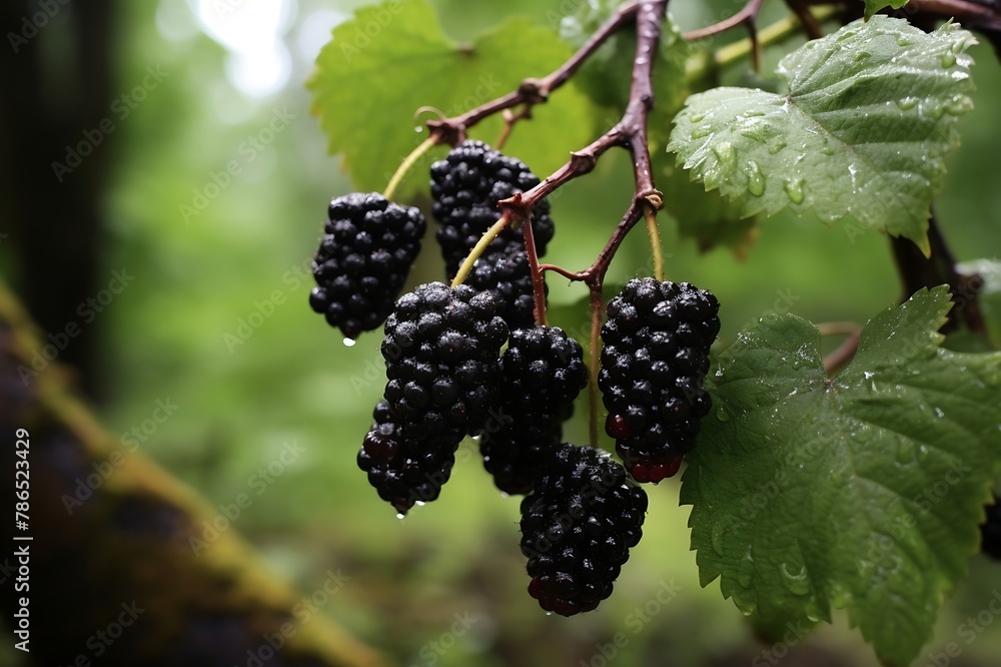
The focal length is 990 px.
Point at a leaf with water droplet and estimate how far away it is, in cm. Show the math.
Location: (839, 127)
Edge pixels: (683, 166), (971, 91)
Apparent span = √((971 - 683)² + (166 - 91)²) = 298 px
Real span ≈ 4.3 cm
Depth = focal length · real span / apparent span = 990 · 4.3 / 298 = 14.3 cm
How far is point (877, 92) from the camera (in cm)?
14.4
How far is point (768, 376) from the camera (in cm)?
15.2
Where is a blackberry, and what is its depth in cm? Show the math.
Location: (656, 372)
Edge pixels: (648, 480), (664, 283)
Apparent span = √((664 - 648)² + (480 - 283)²) = 198 px
Real span ≈ 2.8 cm
Depth = focal length · real span / apparent span = 990 · 2.8 / 198 = 14.0 cm
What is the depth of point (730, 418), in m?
0.150
